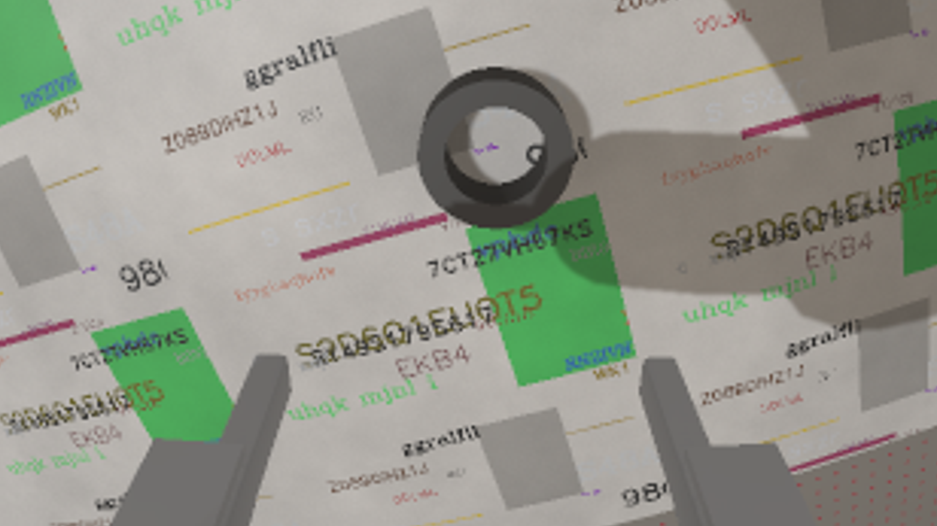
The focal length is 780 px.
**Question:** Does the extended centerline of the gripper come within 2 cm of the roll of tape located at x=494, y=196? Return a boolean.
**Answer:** True

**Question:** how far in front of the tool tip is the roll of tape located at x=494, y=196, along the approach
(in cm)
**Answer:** 9.9 cm

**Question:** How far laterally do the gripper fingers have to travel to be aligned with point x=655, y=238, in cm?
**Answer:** Right by 6.7 cm

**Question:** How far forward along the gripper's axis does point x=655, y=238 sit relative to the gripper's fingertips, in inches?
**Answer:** 4.3 in

